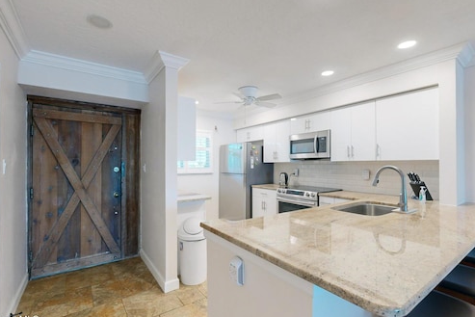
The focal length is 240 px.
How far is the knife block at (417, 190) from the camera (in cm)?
267.9
